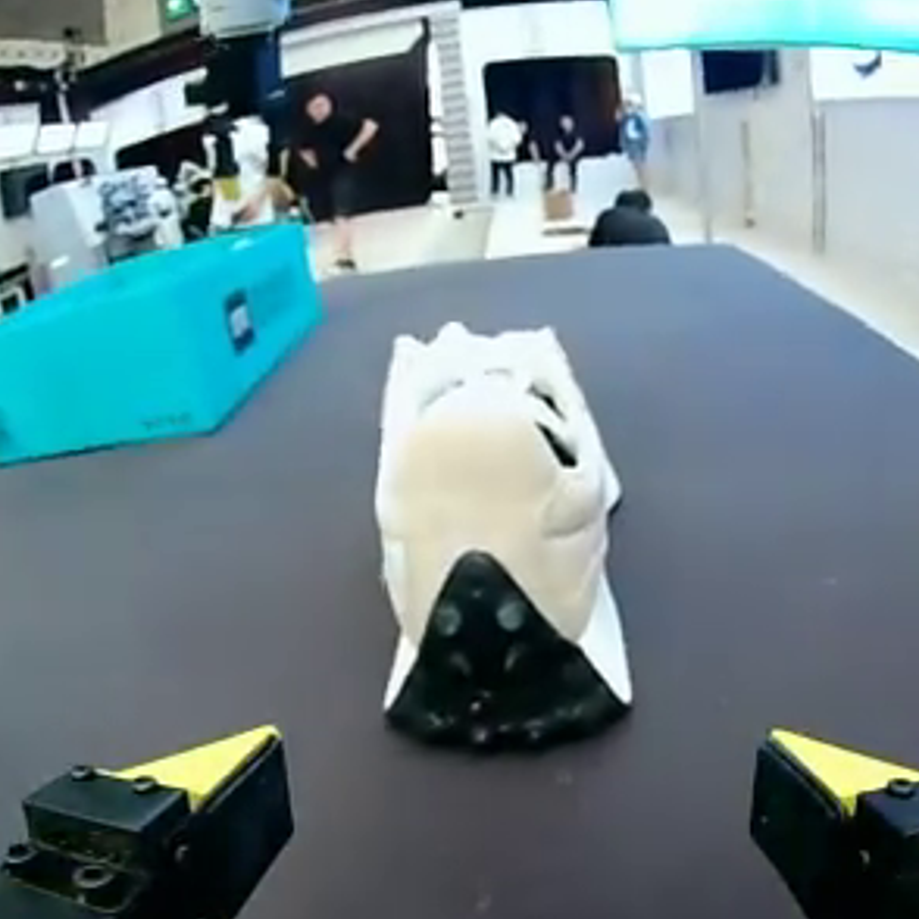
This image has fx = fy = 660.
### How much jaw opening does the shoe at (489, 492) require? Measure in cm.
7.5

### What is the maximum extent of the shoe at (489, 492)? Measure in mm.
128

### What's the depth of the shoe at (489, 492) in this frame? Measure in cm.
20.1

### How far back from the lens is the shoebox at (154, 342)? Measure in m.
0.480

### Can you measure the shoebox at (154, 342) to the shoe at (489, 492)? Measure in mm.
428

